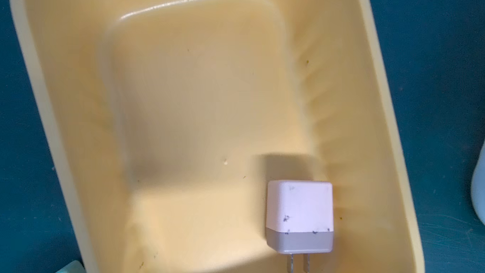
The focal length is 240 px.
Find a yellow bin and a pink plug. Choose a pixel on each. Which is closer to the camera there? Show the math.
Yellow bin: pixel (377, 127), depth ≈ 12.6 cm
Pink plug: pixel (299, 208), depth ≈ 15.7 cm
Comparison: 12.6 < 15.7
Closer: yellow bin
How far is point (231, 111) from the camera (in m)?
0.175
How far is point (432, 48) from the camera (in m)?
0.200
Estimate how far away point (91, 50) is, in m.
0.151
